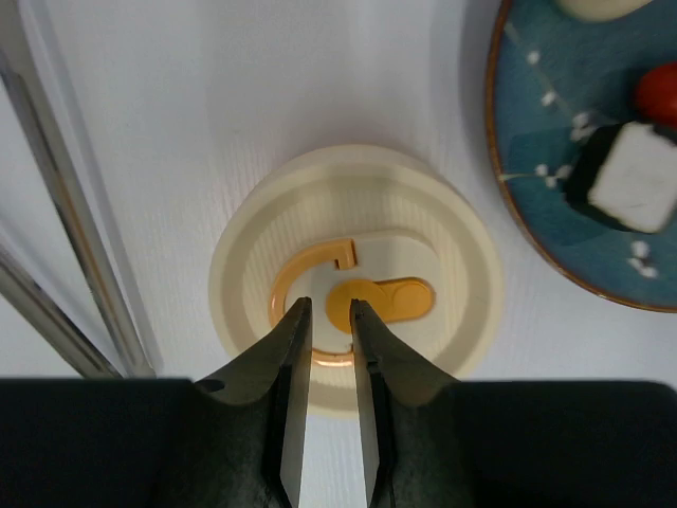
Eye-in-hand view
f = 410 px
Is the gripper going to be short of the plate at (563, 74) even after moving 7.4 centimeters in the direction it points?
Yes
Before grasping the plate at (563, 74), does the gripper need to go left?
No
